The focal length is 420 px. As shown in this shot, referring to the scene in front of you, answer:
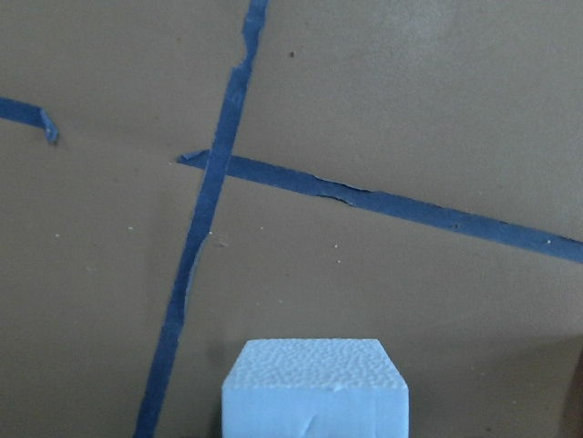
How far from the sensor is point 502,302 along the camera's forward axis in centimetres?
19.0

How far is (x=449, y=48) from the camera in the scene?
0.640 feet

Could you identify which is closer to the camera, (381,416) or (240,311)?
(381,416)

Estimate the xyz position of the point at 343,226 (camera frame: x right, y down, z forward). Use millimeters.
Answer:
(24, 4, 195)

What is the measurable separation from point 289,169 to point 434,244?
0.247 feet

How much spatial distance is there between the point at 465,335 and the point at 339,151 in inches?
3.99

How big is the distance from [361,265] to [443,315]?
43 millimetres

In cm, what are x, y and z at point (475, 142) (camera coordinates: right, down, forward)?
(8.4, -3.4, 19.3)

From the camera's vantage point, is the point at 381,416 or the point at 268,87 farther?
the point at 268,87

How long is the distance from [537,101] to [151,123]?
0.589 ft

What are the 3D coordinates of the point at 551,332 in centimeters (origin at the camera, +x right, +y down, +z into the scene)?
(11.6, 5.2, 18.9)

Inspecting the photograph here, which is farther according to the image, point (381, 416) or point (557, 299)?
point (557, 299)

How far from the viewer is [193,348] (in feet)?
0.645

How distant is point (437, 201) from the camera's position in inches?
7.60

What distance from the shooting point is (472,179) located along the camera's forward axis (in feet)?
0.632

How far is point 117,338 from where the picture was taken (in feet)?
0.651

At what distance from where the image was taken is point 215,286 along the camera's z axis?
197 mm

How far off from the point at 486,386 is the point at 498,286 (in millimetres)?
45

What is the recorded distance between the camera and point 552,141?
0.191 metres

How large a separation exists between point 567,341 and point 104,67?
9.82 inches
